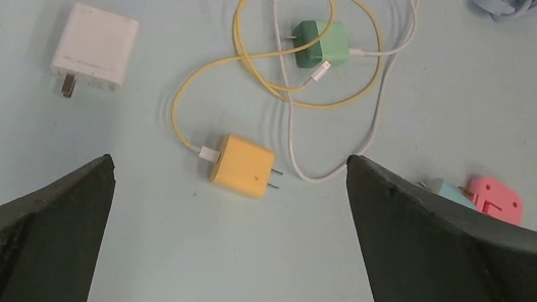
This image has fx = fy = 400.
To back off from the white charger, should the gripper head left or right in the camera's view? right
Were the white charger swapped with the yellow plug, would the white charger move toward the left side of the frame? no
